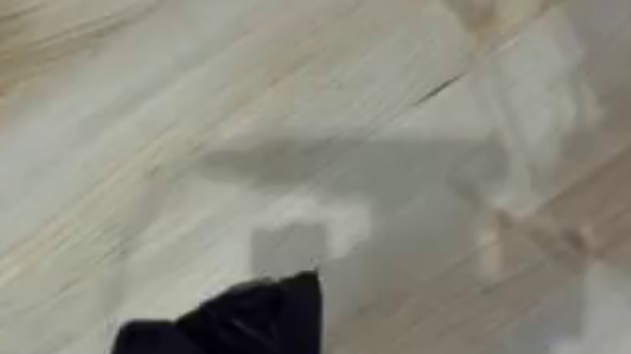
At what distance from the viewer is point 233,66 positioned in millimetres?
437

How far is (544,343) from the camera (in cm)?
41.6

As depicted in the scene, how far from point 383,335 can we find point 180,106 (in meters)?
0.180

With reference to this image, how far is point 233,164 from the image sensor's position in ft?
1.412

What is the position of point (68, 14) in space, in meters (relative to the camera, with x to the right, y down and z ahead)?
(-0.146, -0.096, 0.442)

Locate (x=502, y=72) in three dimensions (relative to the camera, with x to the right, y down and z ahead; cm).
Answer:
(11.0, -6.1, 43.3)

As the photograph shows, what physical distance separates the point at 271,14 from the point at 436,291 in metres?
0.190

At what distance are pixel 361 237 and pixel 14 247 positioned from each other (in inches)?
8.05

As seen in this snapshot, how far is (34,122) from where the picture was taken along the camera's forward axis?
0.435 metres

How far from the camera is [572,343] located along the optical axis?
16.35 inches

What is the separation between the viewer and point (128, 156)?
432 millimetres

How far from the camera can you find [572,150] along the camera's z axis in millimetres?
427

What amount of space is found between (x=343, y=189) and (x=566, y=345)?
159mm

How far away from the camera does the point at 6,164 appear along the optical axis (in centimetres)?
43.3

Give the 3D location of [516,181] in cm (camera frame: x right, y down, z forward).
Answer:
(11.8, 0.3, 42.6)

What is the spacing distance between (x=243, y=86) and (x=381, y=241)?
0.402 feet

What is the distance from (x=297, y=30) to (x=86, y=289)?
0.647 ft

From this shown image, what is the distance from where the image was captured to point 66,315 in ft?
1.386
